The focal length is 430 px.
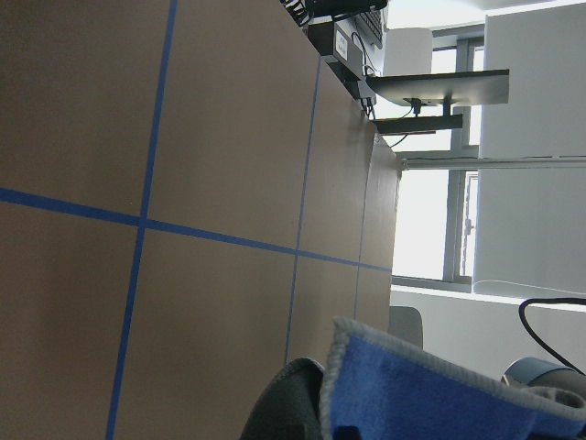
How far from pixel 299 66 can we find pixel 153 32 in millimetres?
372

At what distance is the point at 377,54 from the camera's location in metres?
1.548

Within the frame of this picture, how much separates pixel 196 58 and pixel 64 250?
283 mm

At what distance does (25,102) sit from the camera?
0.341 meters

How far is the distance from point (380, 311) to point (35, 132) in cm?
122.2

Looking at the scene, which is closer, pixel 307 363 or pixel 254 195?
pixel 307 363

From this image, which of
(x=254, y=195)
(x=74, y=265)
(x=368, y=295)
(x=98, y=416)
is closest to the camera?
(x=74, y=265)

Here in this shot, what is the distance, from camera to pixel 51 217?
36.6cm

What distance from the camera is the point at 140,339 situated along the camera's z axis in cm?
46.5

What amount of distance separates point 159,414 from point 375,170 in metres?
0.956

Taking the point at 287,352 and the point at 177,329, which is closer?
the point at 177,329

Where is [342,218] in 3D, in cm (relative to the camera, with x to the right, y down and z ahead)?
(12.1, -1.0, 103.9)

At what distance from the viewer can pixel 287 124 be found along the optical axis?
0.747 metres

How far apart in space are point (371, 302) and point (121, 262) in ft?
3.234

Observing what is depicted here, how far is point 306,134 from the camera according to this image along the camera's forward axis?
2.703 feet

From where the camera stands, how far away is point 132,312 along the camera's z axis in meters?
0.452

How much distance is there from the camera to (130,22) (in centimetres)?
43.1

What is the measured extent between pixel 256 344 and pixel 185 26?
0.476 metres

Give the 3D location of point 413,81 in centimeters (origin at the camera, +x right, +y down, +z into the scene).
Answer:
(28.8, -34.0, 102.5)

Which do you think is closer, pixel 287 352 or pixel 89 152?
pixel 89 152

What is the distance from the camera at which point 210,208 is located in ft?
1.850

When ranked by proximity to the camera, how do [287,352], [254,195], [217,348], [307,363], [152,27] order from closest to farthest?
[307,363] → [152,27] → [217,348] → [254,195] → [287,352]

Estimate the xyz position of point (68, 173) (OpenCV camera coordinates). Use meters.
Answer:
(-0.200, -0.043, 0.378)
